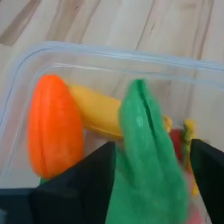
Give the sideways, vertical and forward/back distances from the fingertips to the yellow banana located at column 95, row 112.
left 40 millimetres / up 3 millimetres / forward 51 millimetres

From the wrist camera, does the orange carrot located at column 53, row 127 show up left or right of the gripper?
left

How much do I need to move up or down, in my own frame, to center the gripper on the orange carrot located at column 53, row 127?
up 4 millimetres

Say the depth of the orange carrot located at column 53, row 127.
128 millimetres

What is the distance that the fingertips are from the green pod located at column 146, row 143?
9 millimetres

